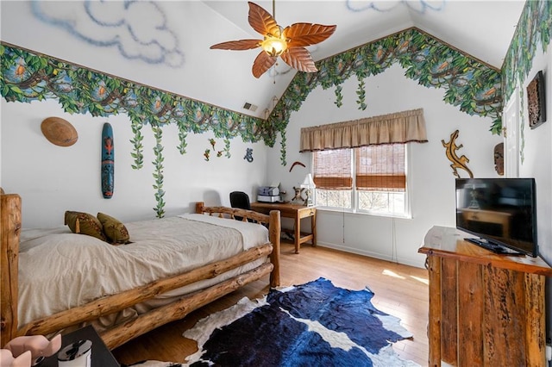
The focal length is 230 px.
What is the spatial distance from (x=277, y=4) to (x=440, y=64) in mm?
2288

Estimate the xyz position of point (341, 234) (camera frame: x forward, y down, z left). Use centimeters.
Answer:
(408, 91, -116)

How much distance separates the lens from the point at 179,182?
145 inches

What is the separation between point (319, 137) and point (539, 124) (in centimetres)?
304

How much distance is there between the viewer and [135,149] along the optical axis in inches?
125

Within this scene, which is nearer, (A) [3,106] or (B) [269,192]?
(A) [3,106]

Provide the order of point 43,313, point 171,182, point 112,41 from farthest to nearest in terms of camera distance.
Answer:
point 171,182 > point 112,41 > point 43,313

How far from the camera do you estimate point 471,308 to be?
53.5 inches

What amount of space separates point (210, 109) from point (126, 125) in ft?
4.69

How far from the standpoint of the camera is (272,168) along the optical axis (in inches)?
200

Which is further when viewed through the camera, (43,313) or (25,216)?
(25,216)

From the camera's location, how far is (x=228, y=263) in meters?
2.23

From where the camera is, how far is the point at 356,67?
3.83 m

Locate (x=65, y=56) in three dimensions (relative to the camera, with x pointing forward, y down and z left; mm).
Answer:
(2512, -1392, 2297)

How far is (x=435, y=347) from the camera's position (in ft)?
4.78

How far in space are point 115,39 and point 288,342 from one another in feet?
11.8

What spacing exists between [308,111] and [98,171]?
349 cm

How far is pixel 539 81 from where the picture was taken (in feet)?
4.24

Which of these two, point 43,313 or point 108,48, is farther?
point 108,48

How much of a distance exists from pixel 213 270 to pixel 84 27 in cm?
285

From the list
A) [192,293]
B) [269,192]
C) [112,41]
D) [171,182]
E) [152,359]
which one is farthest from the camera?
[269,192]

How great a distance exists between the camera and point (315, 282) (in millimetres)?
2867

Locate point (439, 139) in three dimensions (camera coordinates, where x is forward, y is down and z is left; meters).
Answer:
(3.15, -0.61, -2.24)
